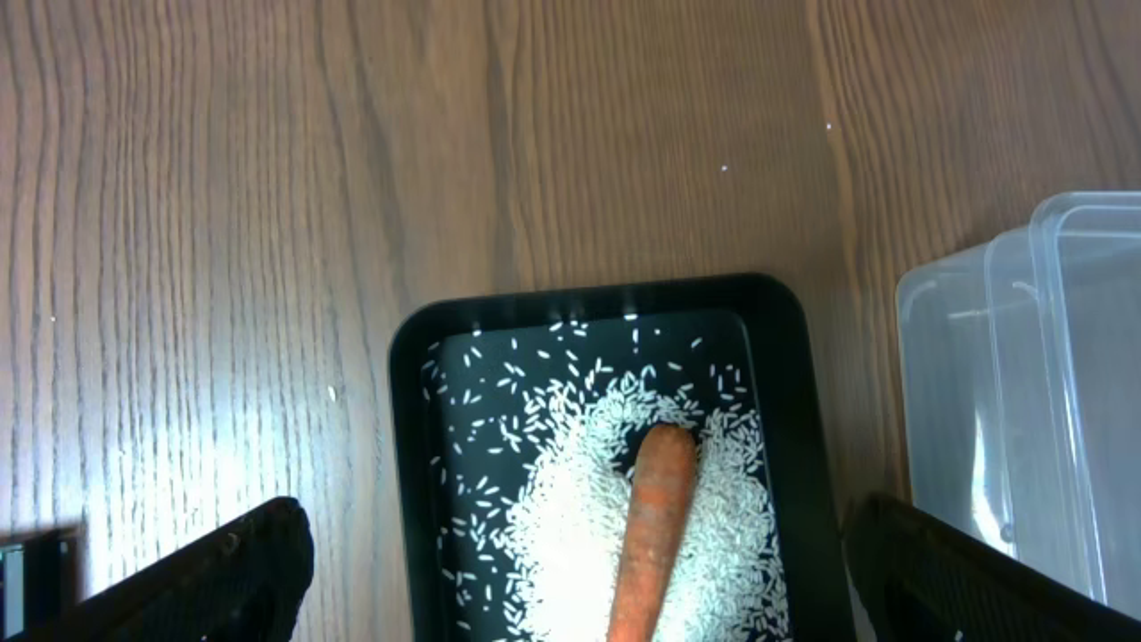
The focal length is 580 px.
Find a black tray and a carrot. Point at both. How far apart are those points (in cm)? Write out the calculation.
Black tray: pixel (742, 311), depth ≈ 29.8 cm
Carrot: pixel (667, 453), depth ≈ 26.4 cm
Gap across the image ≈ 7.9 cm
Depth gap = 29.8 - 26.4 = 3.4 cm
Total distance = √(gap across the image² + depth gap²) = √(7.9² + 3.4²) = 8.6 cm
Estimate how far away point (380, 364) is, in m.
0.272
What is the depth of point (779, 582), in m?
0.289
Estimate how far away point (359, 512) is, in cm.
26.2
